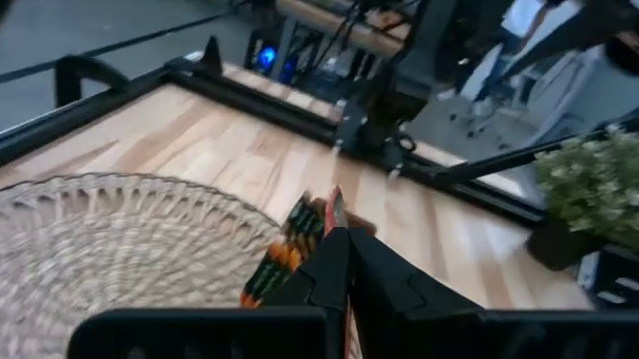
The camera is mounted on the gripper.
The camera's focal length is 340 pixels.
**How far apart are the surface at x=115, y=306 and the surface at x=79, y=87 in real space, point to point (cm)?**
around 36.0 cm

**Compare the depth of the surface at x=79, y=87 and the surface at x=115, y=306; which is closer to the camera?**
the surface at x=115, y=306

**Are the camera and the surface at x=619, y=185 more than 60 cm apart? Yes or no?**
no

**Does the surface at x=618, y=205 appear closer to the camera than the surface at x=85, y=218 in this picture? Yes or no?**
no

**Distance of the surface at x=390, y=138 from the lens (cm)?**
around 61.6 cm

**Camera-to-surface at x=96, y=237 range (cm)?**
around 29.5 cm

